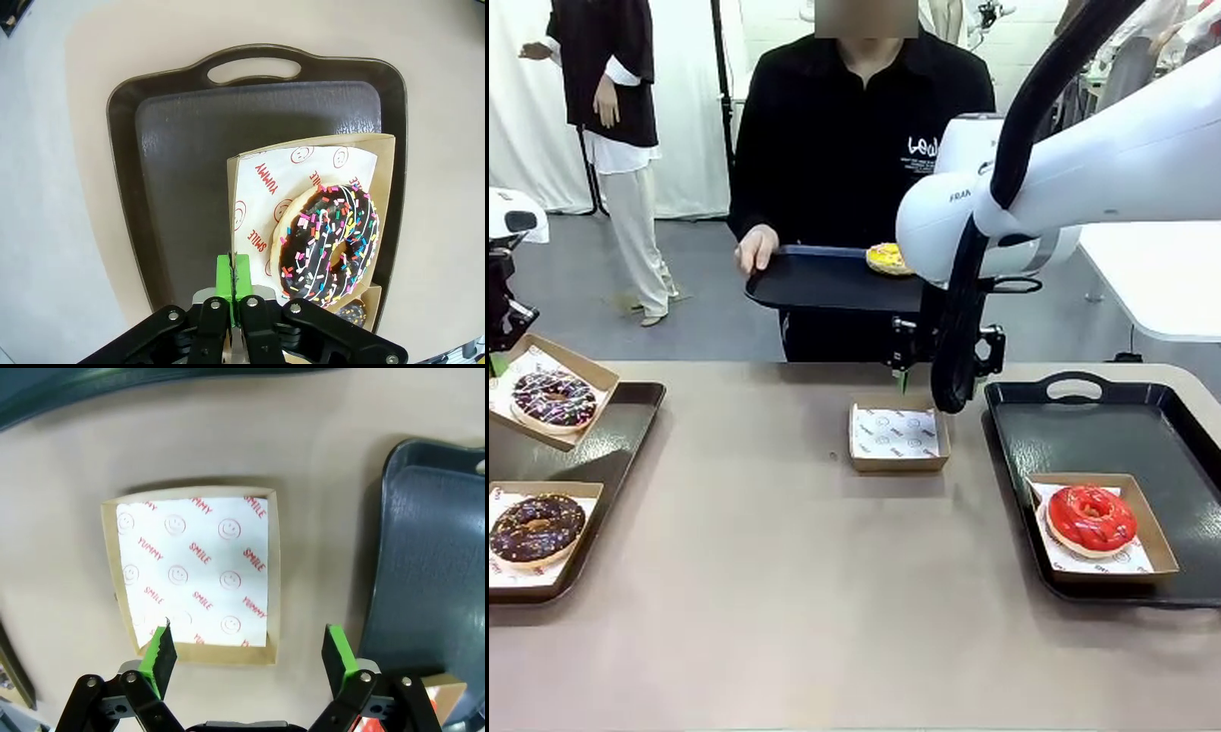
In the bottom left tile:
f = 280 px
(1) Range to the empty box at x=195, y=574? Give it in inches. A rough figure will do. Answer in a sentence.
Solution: Looking through the camera, the empty box at x=195, y=574 is about 9 in away.
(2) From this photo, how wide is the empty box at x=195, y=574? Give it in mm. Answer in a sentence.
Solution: For the empty box at x=195, y=574, the width is 135 mm.
